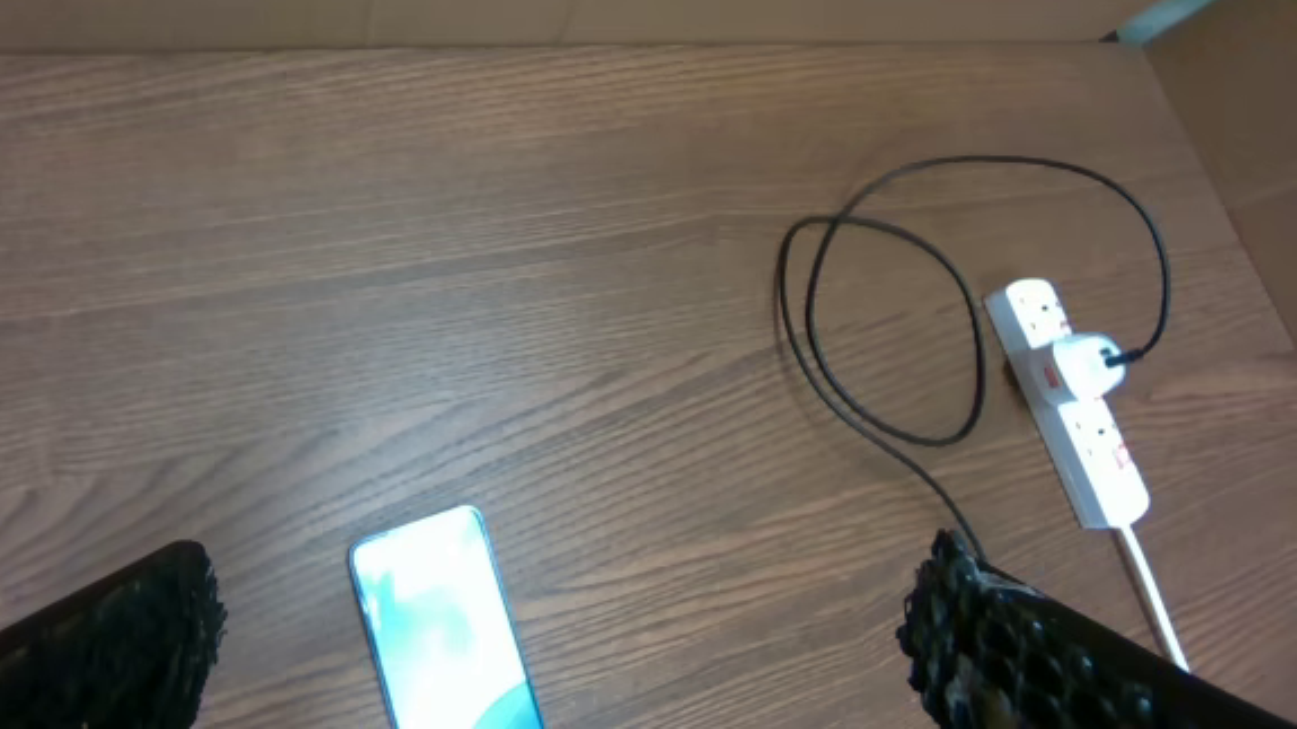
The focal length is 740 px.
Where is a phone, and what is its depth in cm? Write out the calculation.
Position in the image: (422, 567)
Edge pixels: (372, 654), (508, 614)
Apparent span = √((508 - 372)² + (654 - 614)²) = 142 px
Real span ≈ 7.6 cm
Distance from the camera = focal length · real span / apparent span = 740 · 7.6 / 142 = 39.6 cm
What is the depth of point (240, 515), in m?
0.393
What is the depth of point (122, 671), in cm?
7.7
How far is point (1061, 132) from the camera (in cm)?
75.1
